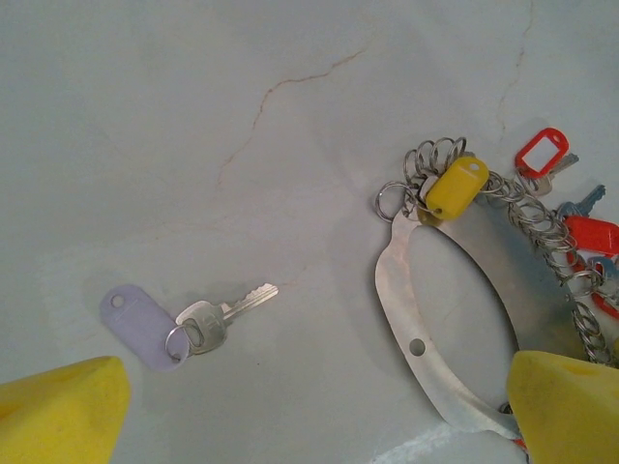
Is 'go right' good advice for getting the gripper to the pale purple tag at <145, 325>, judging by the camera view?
No
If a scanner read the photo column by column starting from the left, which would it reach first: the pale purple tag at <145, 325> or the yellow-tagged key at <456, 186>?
The pale purple tag
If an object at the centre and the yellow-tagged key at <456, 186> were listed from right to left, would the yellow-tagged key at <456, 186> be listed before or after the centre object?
Before
